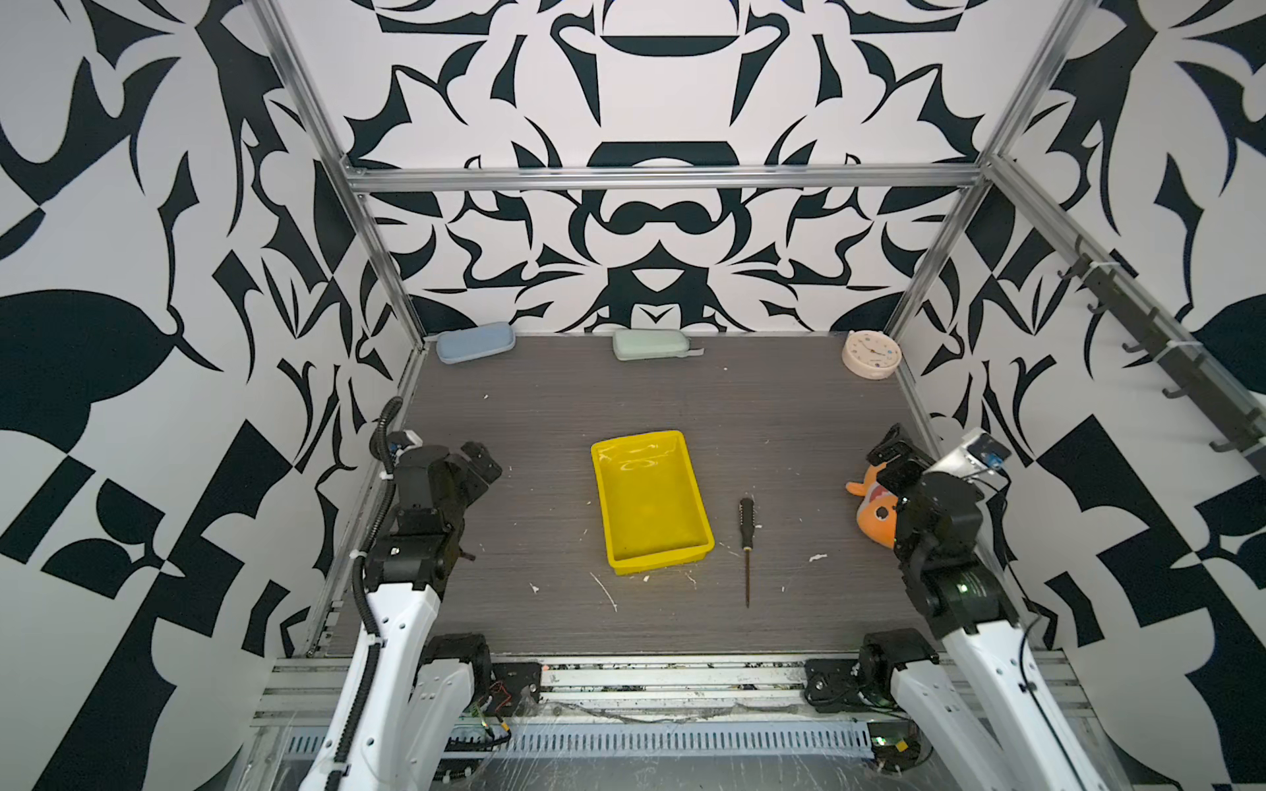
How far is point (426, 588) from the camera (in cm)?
51.2
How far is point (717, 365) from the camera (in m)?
1.178
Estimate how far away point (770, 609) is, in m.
0.836
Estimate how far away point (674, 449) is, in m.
0.982
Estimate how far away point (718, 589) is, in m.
0.854
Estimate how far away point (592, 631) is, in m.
0.811
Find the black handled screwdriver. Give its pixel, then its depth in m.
(746, 511), 0.923 m
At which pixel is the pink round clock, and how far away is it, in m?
(870, 354), 1.165 m
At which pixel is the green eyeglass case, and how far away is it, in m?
(628, 345), 1.171 m
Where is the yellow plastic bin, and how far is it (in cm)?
(653, 514), 93.0 cm
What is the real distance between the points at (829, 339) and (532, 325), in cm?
74.2
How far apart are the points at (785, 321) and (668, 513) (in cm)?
60.3
